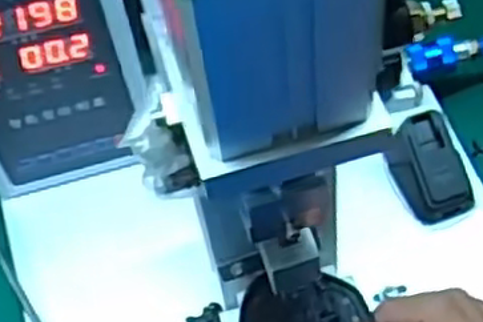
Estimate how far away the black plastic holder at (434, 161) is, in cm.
55.6
